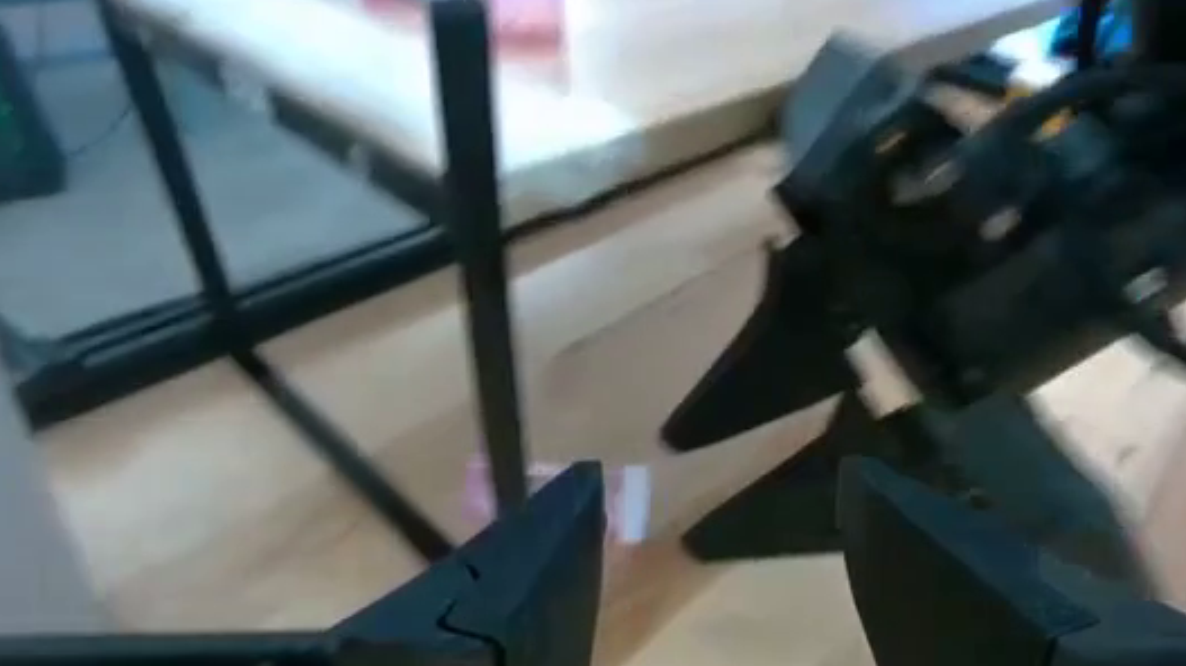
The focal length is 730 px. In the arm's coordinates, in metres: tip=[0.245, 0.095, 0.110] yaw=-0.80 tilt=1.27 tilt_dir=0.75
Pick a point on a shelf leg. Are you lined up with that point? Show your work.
Shelf leg: pixel (480, 246)
Spot straight below the gripper: below the image
Offset right in the image ≈ -0.043 m
Offset up in the image ≈ 0.040 m
Image right, in the arm's axes = (cos(yaw), sin(yaw)) = (cos(-0.80), sin(-0.80)) = (0.697, -0.717)
Image up, in the arm's axes = (-sin(yaw), cos(yaw)) = (0.717, 0.697)
Move = offset right × image right + offset up × image up = -0.043 × (0.697, -0.717) + 0.040 × (0.717, 0.697) = (-0.001, 0.059) m
Target = tip + move = (0.245, 0.095) + (-0.001, 0.059) = (0.244, 0.154) m
Distance to move = √((-0.001)² + 0.059²) = 0.059 m
Lined up (within 0.02 m)? 0.059 ≥ 0.02, so no
